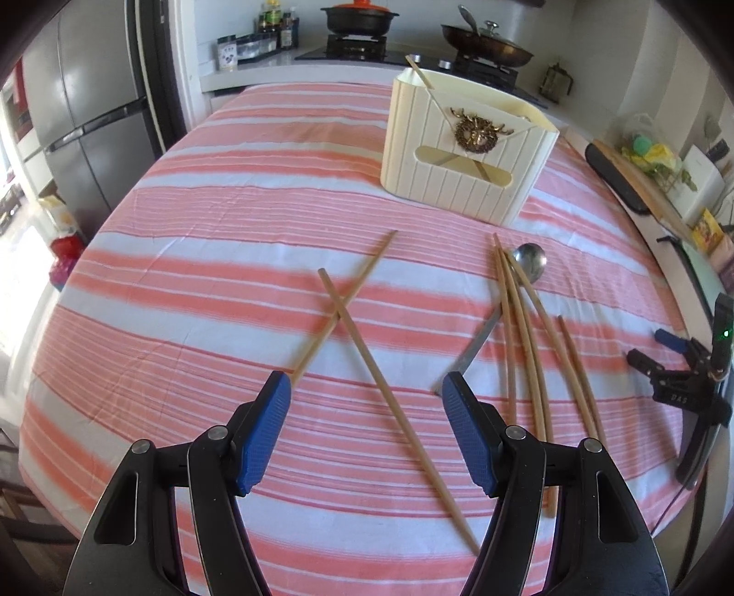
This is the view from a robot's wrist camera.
foreground pick, the surface at (x=170, y=184) vs the metal spoon located at (x=529, y=261) = the metal spoon located at (x=529, y=261)
spatial distance the metal spoon located at (x=529, y=261) to the surface at (x=341, y=497) = 244 mm
the cream utensil holder located at (x=467, y=146) camera distance = 213 mm
sensor-to-surface at (x=408, y=325) distance = 202 mm
camera range to the surface at (x=244, y=400) = 161 mm
